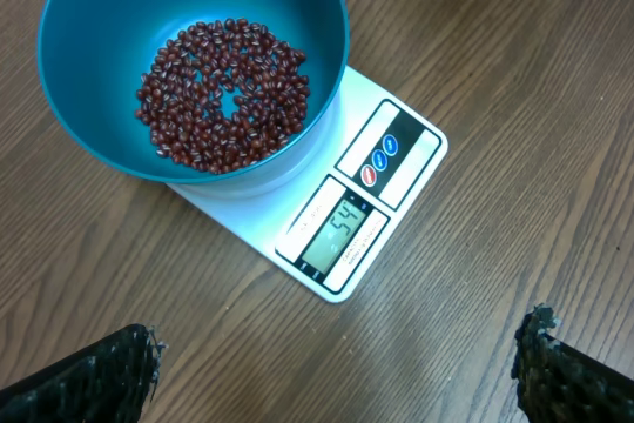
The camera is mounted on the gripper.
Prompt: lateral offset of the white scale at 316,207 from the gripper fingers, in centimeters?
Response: 1.6 cm to the left

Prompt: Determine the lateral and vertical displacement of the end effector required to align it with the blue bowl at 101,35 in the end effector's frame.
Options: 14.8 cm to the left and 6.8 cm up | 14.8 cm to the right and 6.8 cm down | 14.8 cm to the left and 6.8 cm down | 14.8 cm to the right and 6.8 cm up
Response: 14.8 cm to the left and 6.8 cm up

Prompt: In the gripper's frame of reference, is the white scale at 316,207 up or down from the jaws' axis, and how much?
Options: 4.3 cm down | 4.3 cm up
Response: 4.3 cm down

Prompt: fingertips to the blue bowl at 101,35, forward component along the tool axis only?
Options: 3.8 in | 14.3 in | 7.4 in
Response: 7.4 in

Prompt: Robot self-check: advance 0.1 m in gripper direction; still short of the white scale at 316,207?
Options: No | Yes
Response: Yes

